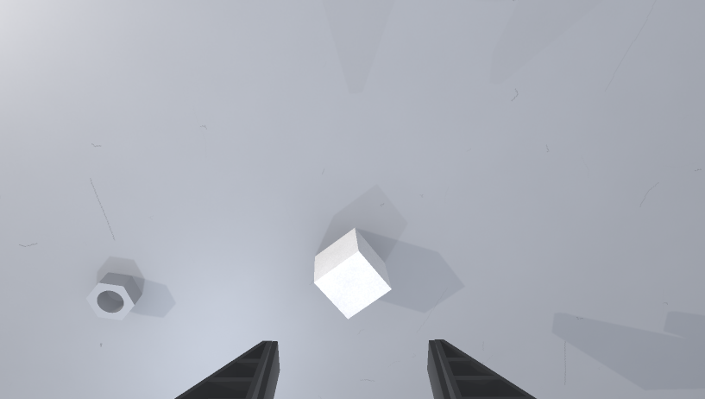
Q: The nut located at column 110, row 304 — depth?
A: The nut located at column 110, row 304 sits about 220mm away.
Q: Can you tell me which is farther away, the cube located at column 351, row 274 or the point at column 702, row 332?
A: The point at column 702, row 332, I'd say.
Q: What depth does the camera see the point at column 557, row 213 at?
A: Somewhere near 223mm.
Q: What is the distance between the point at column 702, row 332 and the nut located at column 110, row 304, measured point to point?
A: ~322mm
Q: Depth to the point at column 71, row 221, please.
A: Close to 209mm.
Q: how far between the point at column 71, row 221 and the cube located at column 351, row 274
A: About 133mm apart.
